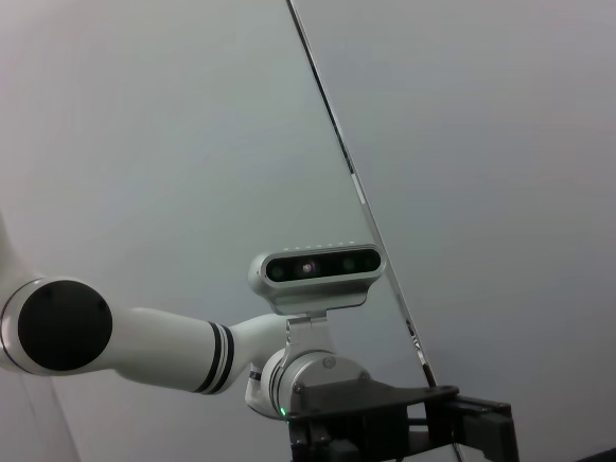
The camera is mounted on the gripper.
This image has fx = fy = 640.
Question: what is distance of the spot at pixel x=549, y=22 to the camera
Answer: about 26.7 inches

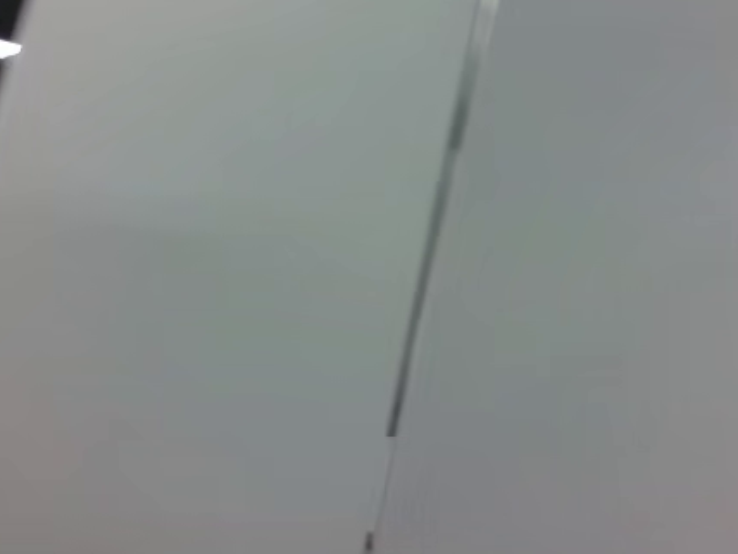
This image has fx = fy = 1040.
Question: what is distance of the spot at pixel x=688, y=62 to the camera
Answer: about 36.7 inches

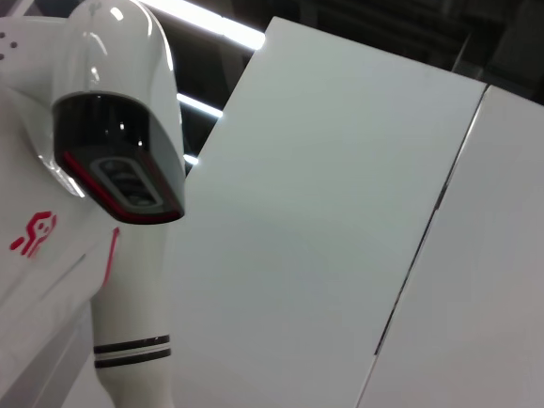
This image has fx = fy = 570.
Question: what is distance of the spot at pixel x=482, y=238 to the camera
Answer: about 34.7 inches

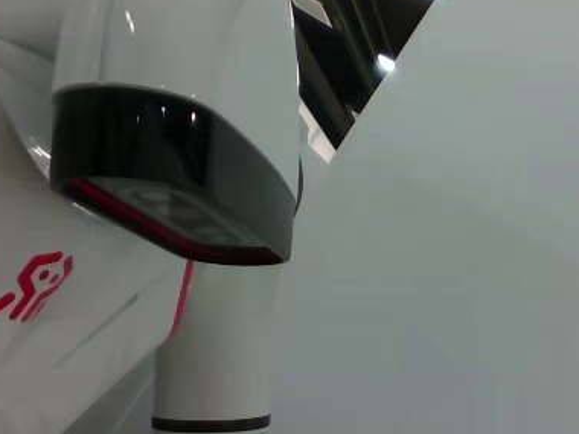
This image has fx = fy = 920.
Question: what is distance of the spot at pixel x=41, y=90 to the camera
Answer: about 12.2 inches

